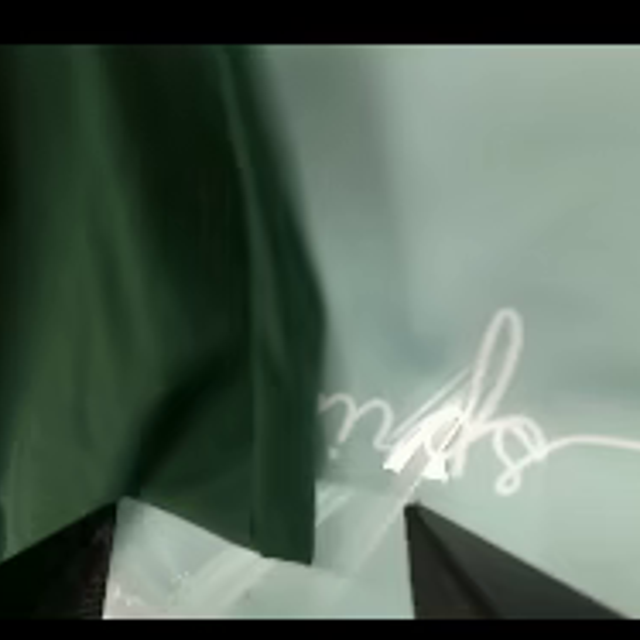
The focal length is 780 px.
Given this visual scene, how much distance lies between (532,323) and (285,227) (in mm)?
66

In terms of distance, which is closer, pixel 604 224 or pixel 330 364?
pixel 604 224

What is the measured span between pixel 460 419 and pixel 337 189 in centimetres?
6.4

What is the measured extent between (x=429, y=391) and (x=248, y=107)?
0.082m

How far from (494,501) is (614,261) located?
7.2 centimetres

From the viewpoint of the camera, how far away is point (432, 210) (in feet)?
0.578

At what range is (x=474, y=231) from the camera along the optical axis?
172 millimetres

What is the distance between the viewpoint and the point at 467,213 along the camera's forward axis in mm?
172

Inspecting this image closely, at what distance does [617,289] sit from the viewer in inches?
6.28

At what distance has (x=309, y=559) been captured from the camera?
257 millimetres

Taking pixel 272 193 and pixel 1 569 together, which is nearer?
pixel 1 569

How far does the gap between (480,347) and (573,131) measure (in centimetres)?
5.3

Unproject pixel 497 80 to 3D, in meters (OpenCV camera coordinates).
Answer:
(0.033, -0.045, 0.156)

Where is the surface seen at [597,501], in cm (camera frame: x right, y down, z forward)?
(6.3, 4.1, 18.2)

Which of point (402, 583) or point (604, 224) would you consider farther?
point (402, 583)

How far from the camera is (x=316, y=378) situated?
21.9cm

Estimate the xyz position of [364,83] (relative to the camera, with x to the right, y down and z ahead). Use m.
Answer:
(0.009, -0.050, 0.173)

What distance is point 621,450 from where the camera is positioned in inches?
6.81

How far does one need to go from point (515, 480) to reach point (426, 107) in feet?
0.297

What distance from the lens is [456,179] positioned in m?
0.170

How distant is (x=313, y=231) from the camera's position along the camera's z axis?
19.8 centimetres
